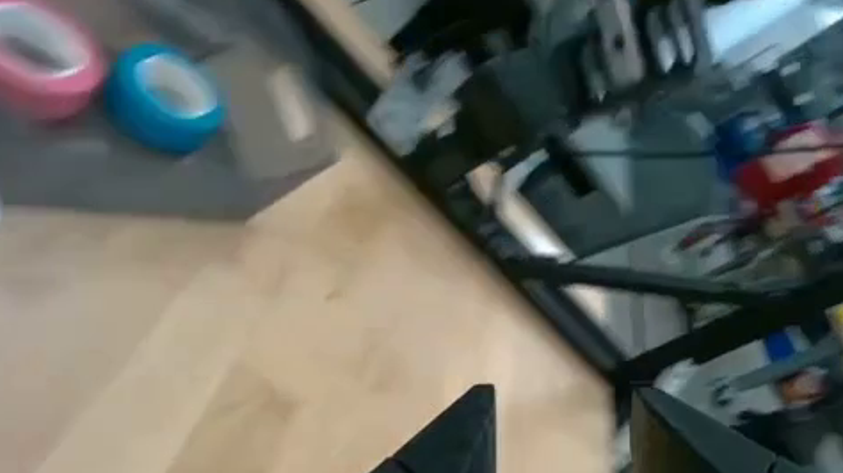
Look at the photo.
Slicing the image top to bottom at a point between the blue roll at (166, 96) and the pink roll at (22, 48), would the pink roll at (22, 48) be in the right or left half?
left
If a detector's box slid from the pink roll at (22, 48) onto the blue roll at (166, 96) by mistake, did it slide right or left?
right
